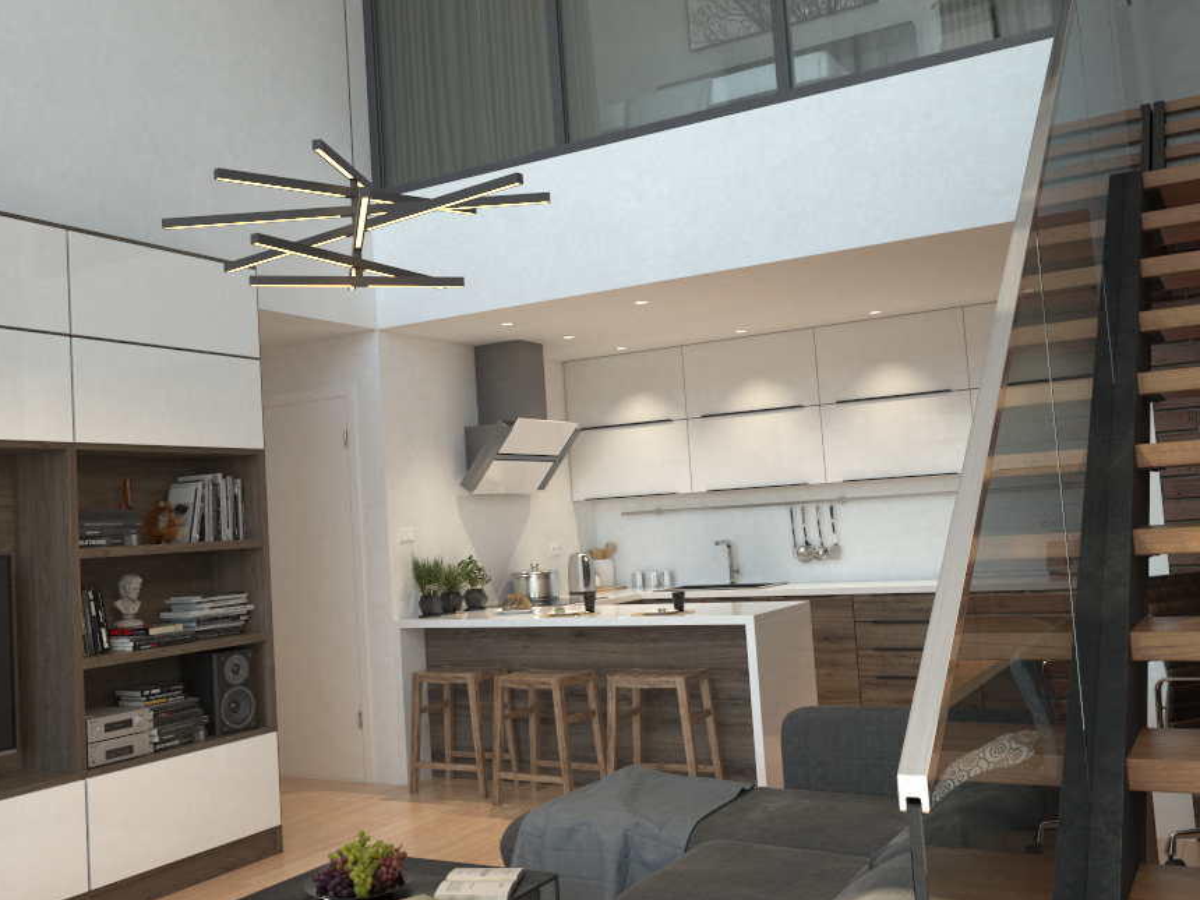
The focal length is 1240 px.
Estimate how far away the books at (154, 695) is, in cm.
489.9
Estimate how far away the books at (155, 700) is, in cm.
489.7
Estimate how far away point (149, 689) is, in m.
4.899
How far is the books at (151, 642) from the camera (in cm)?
483.3
